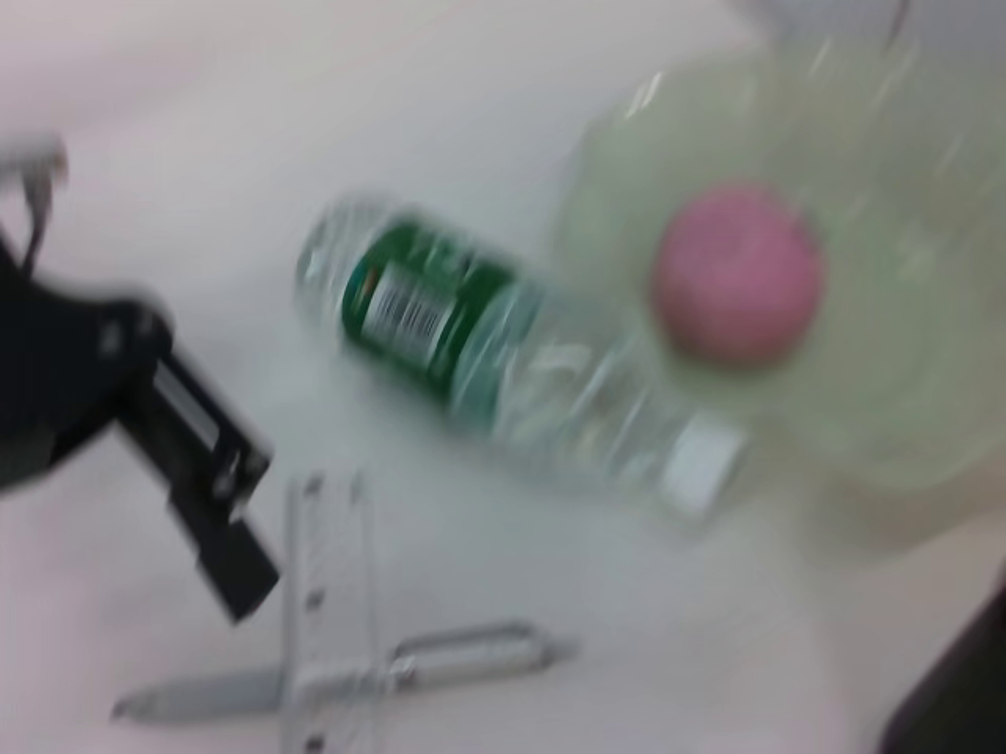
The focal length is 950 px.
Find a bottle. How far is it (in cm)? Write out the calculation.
Location: (525, 360)
Endpoints: (305, 247), (731, 470)
Apparent size = √((731 − 305)² + (470 − 247)²) = 481 px
Actual size ≈ 18.0 cm
Distance from the camera = focal length × actual size / apparent size = 950 × 18.0 / 481 = 35.6 cm
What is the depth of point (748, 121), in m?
0.425
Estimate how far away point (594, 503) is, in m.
0.351
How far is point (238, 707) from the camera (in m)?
0.304
